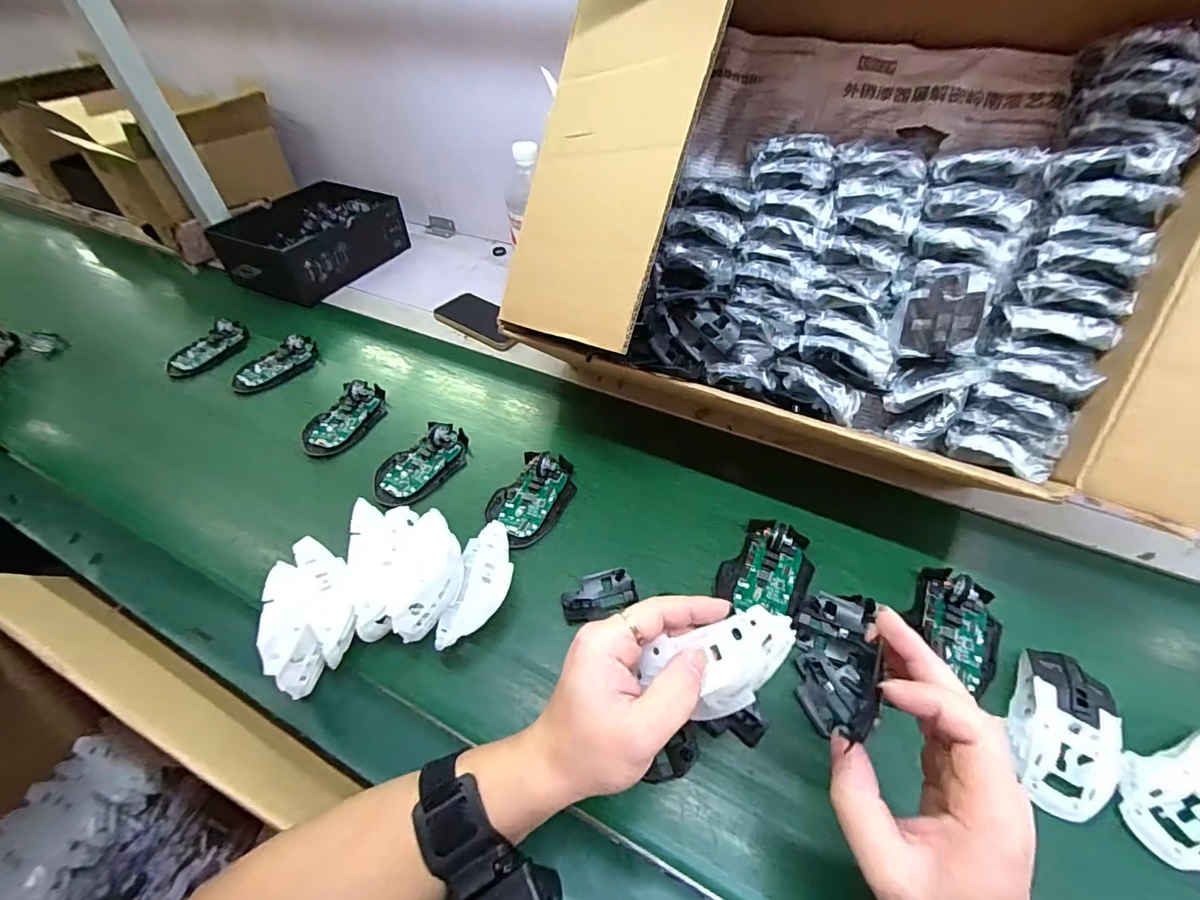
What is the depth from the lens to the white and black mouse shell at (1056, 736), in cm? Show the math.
Edges: (1065, 654), (1065, 821)
Physical size parallel to the image plane ≈ 12.1 cm
Size in pixels = 821 − 654 = 167 px
Focal length ≈ 500 px
Distance = focal length × physical size ÷ size in pixels = 500 × 12.1 ÷ 167 = 36.2 cm
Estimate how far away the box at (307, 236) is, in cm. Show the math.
Edges: (231, 279), (400, 206)
Physical size parallel to the image plane ≈ 31.4 cm
Size in pixels = √((400 − 231)² + (279 − 206)²) = 184 px
Distance = focal length × physical size ÷ size in pixels = 500 × 31.4 ÷ 184 = 85.3 cm
